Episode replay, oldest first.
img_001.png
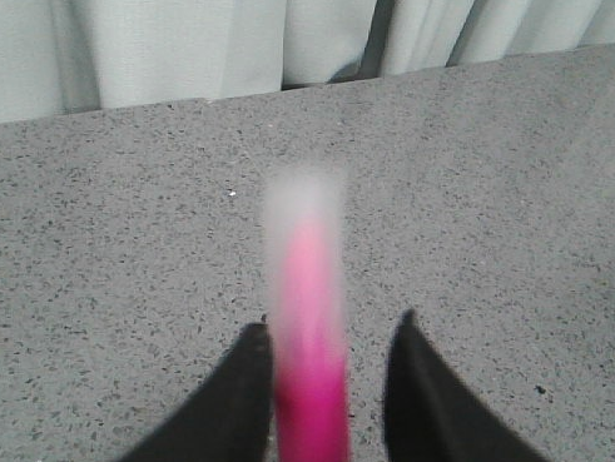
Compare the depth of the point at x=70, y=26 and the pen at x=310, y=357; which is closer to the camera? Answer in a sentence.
In the depth comparison of the point at x=70, y=26 and the pen at x=310, y=357, the closer one is the pen at x=310, y=357.

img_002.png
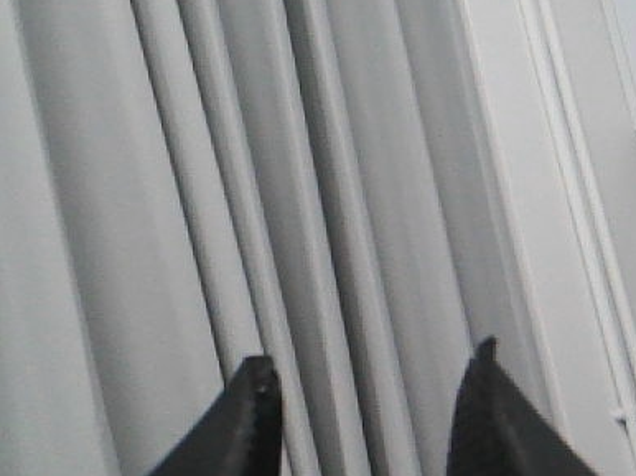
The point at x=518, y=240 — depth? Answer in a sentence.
The z-distance from the camera to the point at x=518, y=240 is 1002mm.

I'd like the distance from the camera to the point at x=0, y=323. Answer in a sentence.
The camera sees the point at x=0, y=323 at a depth of 662mm.

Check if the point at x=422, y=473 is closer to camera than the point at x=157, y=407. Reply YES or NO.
NO

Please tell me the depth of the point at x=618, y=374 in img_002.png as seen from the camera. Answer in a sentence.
From the lens, the point at x=618, y=374 in img_002.png is about 1079mm away.

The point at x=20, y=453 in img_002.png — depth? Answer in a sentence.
Measured from the camera, the point at x=20, y=453 in img_002.png is 654mm away.

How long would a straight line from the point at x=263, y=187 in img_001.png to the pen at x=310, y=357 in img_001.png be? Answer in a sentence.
The direct distance between the point at x=263, y=187 in img_001.png and the pen at x=310, y=357 in img_001.png works out to 247mm.

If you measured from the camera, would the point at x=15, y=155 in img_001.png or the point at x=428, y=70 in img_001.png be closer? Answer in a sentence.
Looking at the point at x=15, y=155 in img_001.png and the point at x=428, y=70 in img_001.png, what sits nearer the lens is the point at x=15, y=155 in img_001.png.

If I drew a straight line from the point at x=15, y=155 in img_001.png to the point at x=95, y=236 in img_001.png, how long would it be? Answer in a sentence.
A straight line from the point at x=15, y=155 in img_001.png to the point at x=95, y=236 in img_001.png would be 69mm long.

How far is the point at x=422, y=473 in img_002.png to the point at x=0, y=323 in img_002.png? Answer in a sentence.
The real-world distance between the point at x=422, y=473 in img_002.png and the point at x=0, y=323 in img_002.png is approximately 466mm.

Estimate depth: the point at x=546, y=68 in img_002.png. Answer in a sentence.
The point at x=546, y=68 in img_002.png has a depth from the camera of 1098mm.

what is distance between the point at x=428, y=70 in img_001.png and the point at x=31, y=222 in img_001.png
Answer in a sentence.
The vector from the point at x=428, y=70 in img_001.png to the point at x=31, y=222 in img_001.png has a length of 329mm.

